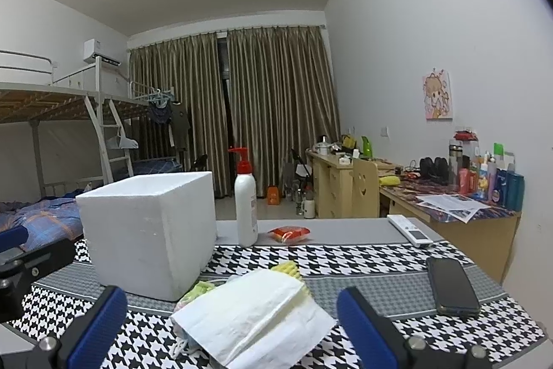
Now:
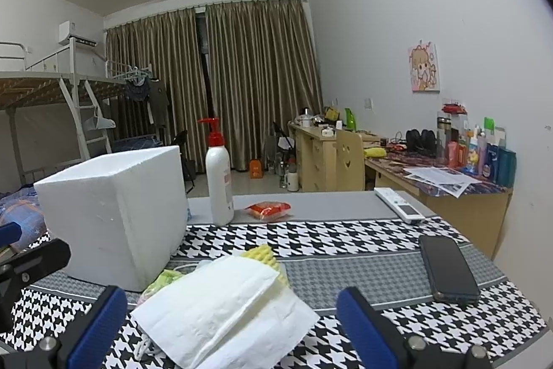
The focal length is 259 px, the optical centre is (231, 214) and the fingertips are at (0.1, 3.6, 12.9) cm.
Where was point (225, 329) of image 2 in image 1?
[257, 329]
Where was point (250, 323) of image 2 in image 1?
[277, 325]
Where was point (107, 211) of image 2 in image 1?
[151, 227]
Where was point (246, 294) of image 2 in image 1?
[276, 300]
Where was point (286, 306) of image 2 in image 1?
[308, 312]
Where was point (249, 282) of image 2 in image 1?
[278, 290]
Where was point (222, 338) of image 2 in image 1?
[254, 336]
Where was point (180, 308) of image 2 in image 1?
[218, 311]
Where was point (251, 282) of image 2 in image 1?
[280, 290]
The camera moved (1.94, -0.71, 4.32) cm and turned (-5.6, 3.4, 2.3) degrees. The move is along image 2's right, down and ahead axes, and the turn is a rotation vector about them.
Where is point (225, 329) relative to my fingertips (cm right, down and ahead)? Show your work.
In image 1: (257, 329)
Lens distortion: small
Without the rotation = (257, 329) rotated by (5.6, -3.4, -2.3) degrees = (245, 299)
Disparity in y = 299 - 329 = -30 px
Pixels from centre = 299 - 214 = 85 px
Depth = (focal length · move down - pixels from centre · move ahead) / disparity = (259 · (-0.71) - 85 · 4.32) / (-30) = (-183.89 - 367.2) / (-30) = -551.09 / (-30) = 18.4 cm
Right of the camera ≈ -0.4 cm
Down from the camera ≈ 8.7 cm
From the fingertips = (right, down, depth) - fingertips = (-0.4, 8.7, 18.4) - (0.1, 3.6, 12.9) = (-0.5, 5.1, 5.5) cm
Between the fingers? no
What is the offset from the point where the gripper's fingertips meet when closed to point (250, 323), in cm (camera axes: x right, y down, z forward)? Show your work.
In image 1: (277, 325)
Lens distortion: too large to triangulate
Depth ≈ 19.9 cm
Right of the camera ≈ 1.5 cm
Down from the camera ≈ 8.9 cm
From the fingertips = (right, down, depth) - fingertips = (1.5, 8.9, 19.9) - (0.1, 3.6, 12.9) = (1.4, 5.3, 7.0) cm
Between the fingers? no
